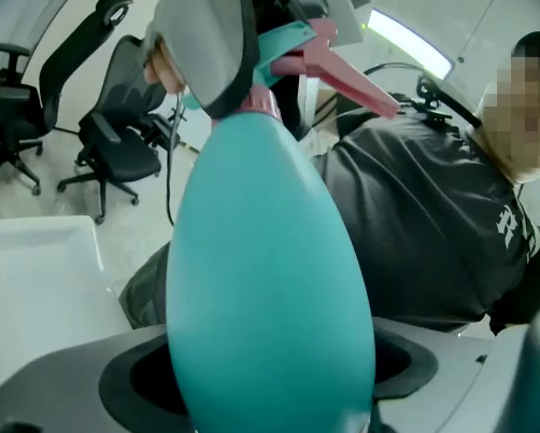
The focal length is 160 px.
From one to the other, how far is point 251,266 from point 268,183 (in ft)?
0.105

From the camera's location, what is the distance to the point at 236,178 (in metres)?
0.065

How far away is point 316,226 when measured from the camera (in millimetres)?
61

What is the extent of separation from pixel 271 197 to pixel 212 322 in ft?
0.169

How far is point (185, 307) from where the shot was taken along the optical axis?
2.14 inches

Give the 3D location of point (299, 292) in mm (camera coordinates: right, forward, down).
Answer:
(10, 51, 26)

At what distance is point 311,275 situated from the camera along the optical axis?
2.10 inches

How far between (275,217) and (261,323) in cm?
3.8

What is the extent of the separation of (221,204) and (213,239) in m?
0.014

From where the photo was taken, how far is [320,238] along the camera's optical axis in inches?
2.35

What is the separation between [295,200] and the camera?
0.063 meters

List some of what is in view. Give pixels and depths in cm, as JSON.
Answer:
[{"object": "bottle", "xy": [270, 309], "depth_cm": 4.8}]

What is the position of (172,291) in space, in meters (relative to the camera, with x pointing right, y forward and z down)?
(-0.043, 0.060, 0.031)

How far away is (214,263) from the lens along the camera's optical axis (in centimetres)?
5.6

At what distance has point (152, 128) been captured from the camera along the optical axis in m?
1.146
